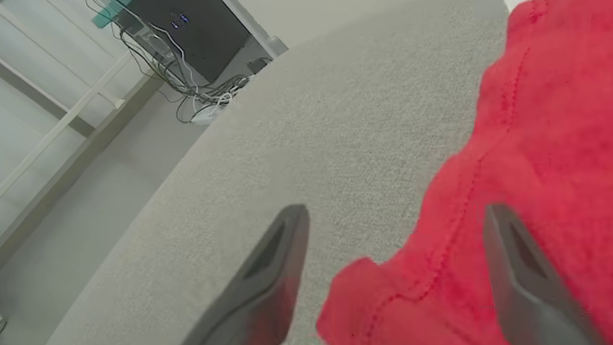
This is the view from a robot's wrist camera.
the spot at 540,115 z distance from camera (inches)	4
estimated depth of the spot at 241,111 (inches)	18
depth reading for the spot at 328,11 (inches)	37
